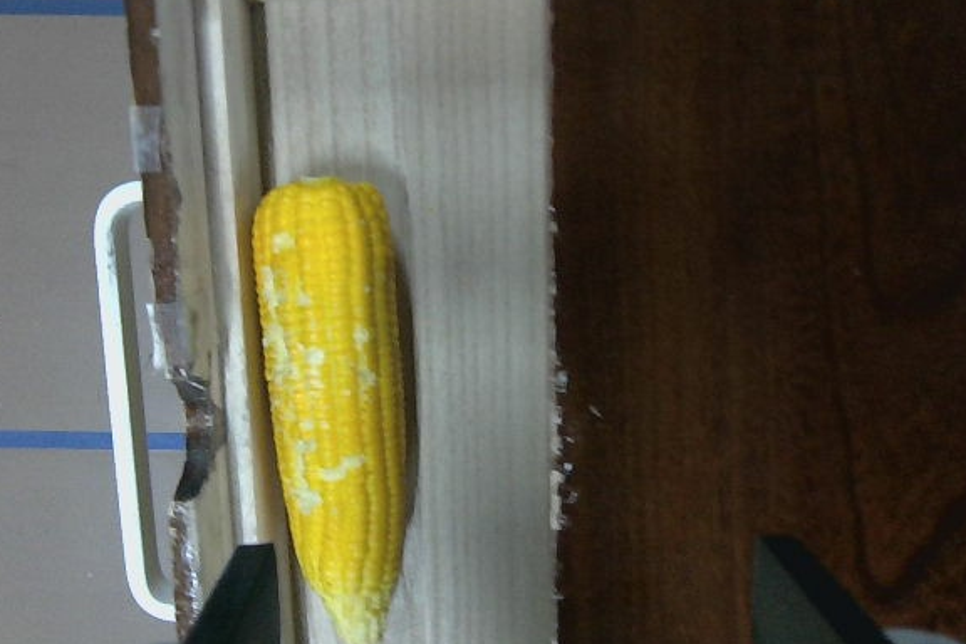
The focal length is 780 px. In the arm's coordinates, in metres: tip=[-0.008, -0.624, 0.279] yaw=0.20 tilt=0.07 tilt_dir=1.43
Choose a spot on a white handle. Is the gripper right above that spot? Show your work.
White handle: at (106, 237)
Spot straight below the gripper: (473, 400)
Offset right in the image ≈ -0.134 m
Offset up in the image ≈ 0.070 m
Image right, in the arm's axes = (cos(yaw), sin(yaw)) = (cos(0.20), sin(0.20)) = (0.980, 0.199)
Image up, in the arm's axes = (-sin(yaw), cos(yaw)) = (-0.199, 0.980)
Move = offset right × image right + offset up × image up = -0.134 × (0.980, 0.199) + 0.070 × (-0.199, 0.980) = (-0.145, 0.042) m
Target = tip + move = (-0.008, -0.624) + (-0.145, 0.042) = (-0.153, -0.582) m
Length of the move = √((-0.145)² + 0.042²) = 0.151 m
Lined up (within 0.02 m)? 0.151 ≥ 0.02, so no
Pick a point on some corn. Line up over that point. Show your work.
Corn: at (322, 242)
Spot straight below the gripper: (473, 400)
Offset right in the image ≈ -0.053 m
Offset up in the image ≈ 0.066 m
Image right, in the arm's axes = (cos(yaw), sin(yaw)) = (cos(0.20), sin(0.20)) = (0.980, 0.199)
Image up, in the arm's axes = (-sin(yaw), cos(yaw)) = (-0.199, 0.980)
Move = offset right × image right + offset up × image up = -0.053 × (0.980, 0.199) + 0.066 × (-0.199, 0.980) = (-0.065, 0.054) m
Target = tip + move = (-0.008, -0.624) + (-0.065, 0.054) = (-0.073, -0.570) m
Length of the move = √((-0.065)² + 0.054²) = 0.085 m
Lined up before the move (within 0.02 m)? 0.085 ≥ 0.02, so no
